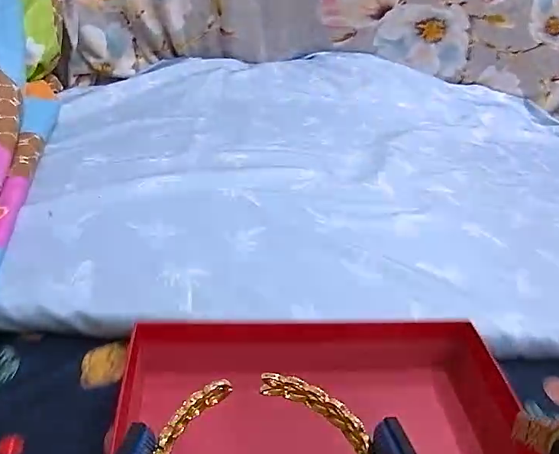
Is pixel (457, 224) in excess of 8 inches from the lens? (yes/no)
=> Yes.
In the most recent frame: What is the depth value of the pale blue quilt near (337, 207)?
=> Around 19.2 inches.
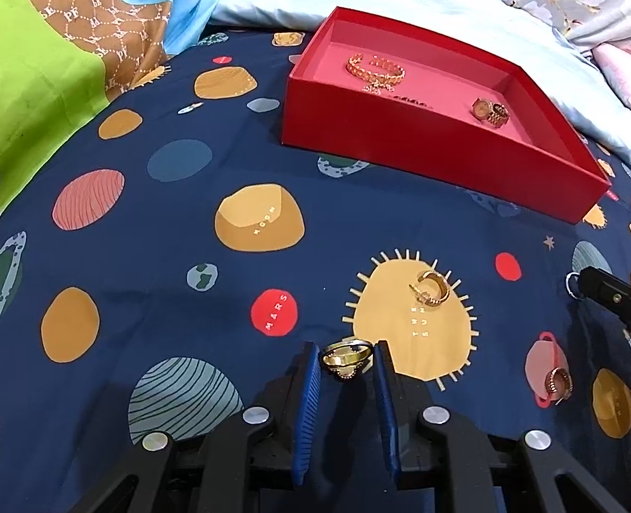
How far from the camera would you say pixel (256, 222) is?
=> Around 6.7 inches.
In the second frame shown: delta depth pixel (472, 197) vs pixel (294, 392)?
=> Around 4.5 inches.
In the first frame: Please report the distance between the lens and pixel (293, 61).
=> Around 40.2 inches.
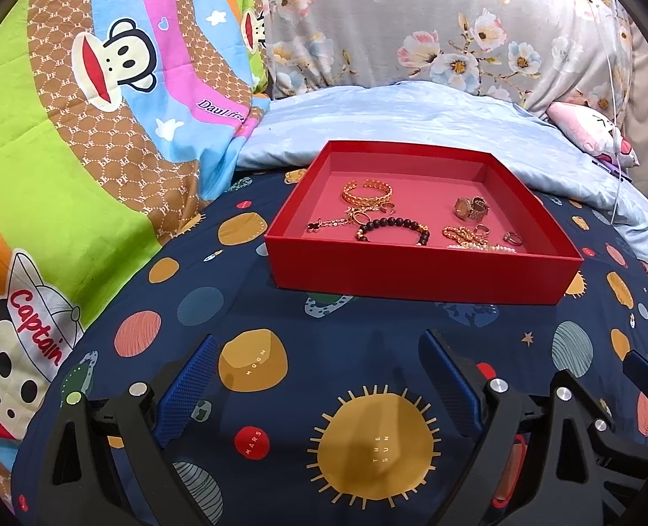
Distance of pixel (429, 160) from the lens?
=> Around 13.0 inches.
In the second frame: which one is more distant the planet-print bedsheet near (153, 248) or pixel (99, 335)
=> The planet-print bedsheet near (153, 248).
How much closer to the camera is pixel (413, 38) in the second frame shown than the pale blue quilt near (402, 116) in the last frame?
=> 8.4 inches.
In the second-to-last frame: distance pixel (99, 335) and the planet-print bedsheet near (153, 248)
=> Around 2.0 inches.
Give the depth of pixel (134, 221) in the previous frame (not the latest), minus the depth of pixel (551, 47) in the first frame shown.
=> -30.5 inches.
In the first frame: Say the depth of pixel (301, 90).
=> Around 35.8 inches.
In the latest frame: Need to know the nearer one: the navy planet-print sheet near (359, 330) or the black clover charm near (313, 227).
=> The navy planet-print sheet.
